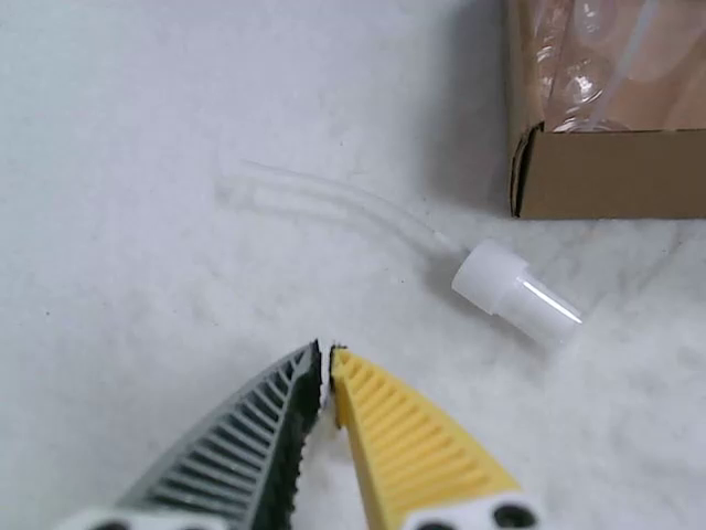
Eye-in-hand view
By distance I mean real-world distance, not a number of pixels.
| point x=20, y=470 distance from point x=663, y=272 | 0.24 m |
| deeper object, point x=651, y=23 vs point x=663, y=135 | point x=651, y=23 |
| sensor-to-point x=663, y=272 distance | 0.17 m |
